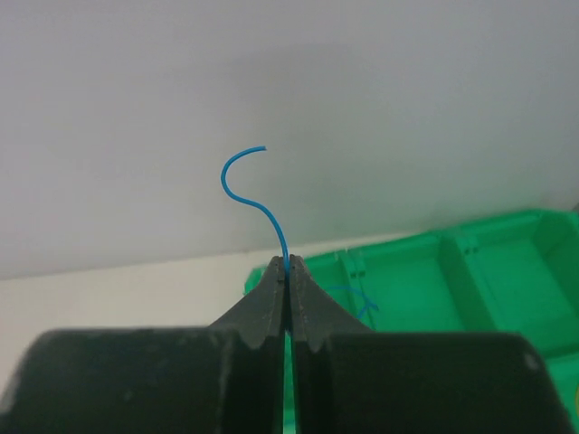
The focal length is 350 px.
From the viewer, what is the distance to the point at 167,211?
0.402 meters

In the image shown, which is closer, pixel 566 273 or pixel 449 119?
pixel 449 119

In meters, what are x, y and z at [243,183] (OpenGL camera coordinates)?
(-0.049, 0.039, -0.368)

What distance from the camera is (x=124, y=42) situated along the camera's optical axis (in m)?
0.235

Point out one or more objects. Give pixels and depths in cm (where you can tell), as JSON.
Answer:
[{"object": "green bin", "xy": [507, 271], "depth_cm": 40.8}, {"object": "thin blue wire", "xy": [260, 205]}]

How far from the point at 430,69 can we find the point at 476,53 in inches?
1.28

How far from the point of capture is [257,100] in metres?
0.281

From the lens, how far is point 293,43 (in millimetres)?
242

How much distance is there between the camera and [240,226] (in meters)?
0.437

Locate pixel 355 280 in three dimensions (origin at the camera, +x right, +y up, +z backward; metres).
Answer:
(0.067, -0.061, -0.365)

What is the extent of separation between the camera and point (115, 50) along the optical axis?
9.41 inches

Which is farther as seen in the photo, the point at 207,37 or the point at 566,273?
the point at 566,273

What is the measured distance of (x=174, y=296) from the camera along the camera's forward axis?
0.469 metres

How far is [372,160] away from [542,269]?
0.245 meters

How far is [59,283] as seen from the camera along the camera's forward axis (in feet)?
1.667

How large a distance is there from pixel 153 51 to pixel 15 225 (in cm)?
30.8

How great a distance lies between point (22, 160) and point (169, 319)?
0.798 ft

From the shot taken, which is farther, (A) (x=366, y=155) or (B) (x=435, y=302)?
(B) (x=435, y=302)
